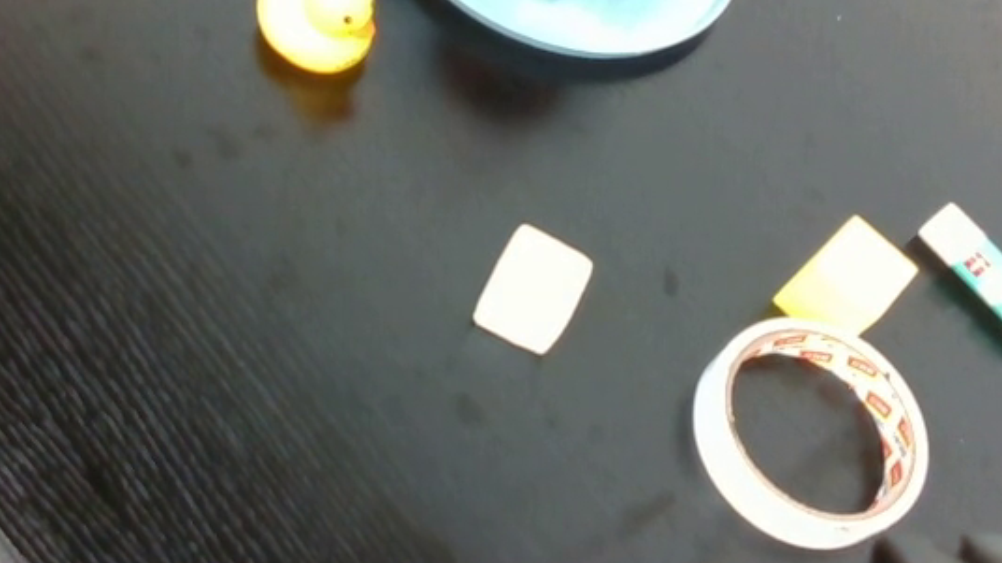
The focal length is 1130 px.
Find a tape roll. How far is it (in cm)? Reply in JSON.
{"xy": [836, 352], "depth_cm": 49.8}
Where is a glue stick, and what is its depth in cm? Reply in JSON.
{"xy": [948, 234], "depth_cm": 55.2}
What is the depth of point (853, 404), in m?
0.502
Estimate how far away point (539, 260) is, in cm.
45.8
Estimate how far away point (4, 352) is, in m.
0.411
